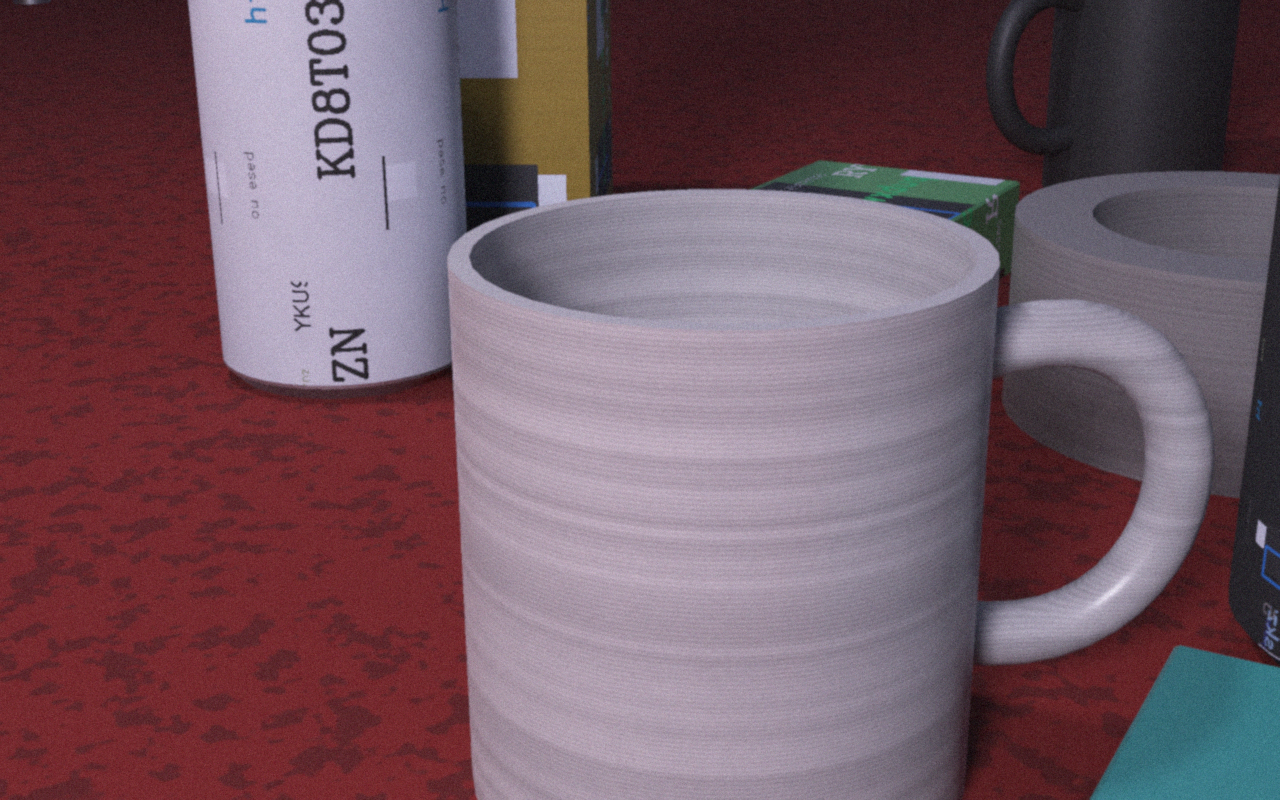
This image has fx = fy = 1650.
What is the distance between the camera and the surface at (1121, 519), in m? Answer: Maybe 0.346 m.
how about the mug at (763, 493), is it farther than 0.5 m from the camera
Reply YES or NO. Answer: NO
What's the camera's distance to the surface at (1071, 398), in m? Answer: 0.375 m.
Tell me the distance from the camera to the surface at (249, 319). Report lengths in m. Answer: Roughly 0.416 m from the viewpoint.
What's the distance between the surface at (249, 319) and the mug at (763, 493), in m? Answer: Straight line: 0.243 m.
